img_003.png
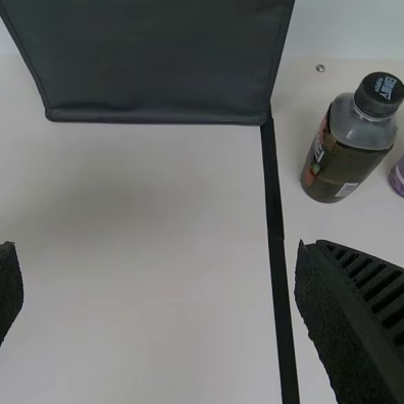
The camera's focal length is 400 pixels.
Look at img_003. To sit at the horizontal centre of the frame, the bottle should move left.
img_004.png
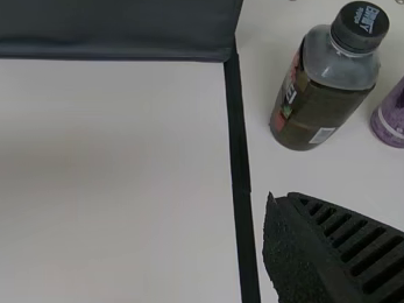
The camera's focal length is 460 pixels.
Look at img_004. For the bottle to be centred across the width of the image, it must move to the left.
